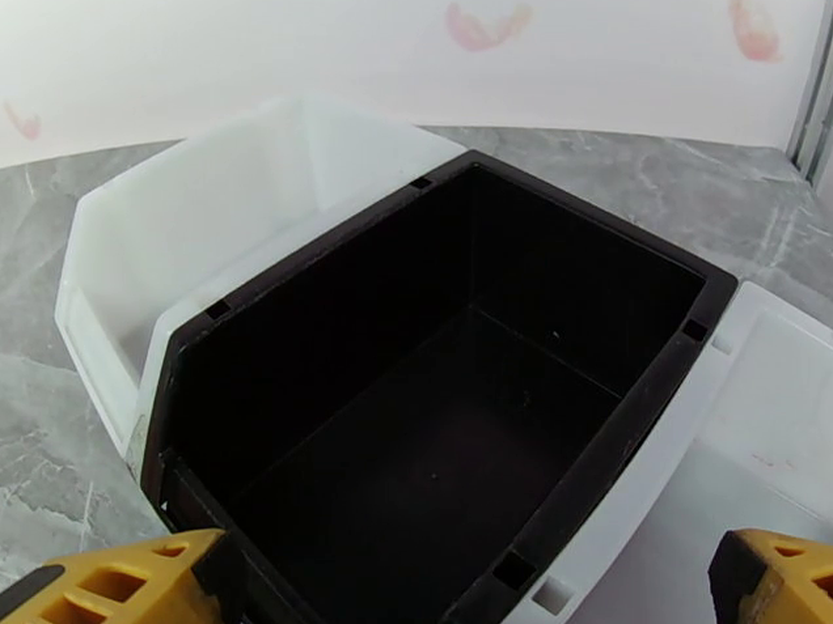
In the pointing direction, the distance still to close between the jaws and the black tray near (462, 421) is 113mm.
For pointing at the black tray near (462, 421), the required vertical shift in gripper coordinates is down.
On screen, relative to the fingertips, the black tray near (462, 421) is higher.
